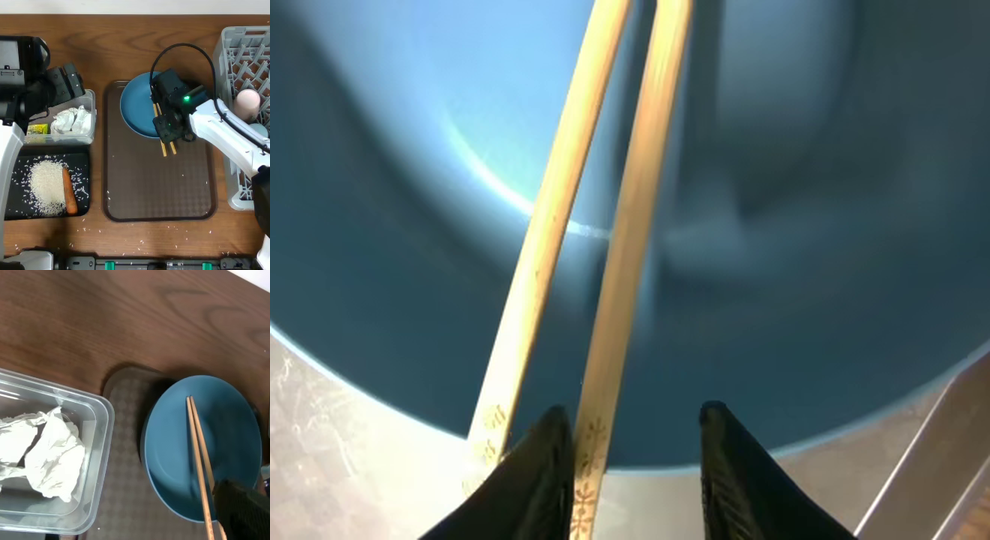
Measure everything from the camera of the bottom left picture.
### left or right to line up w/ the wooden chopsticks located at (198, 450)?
Right, I think.

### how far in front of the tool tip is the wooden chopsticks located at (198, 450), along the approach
Something like 8.9 inches.

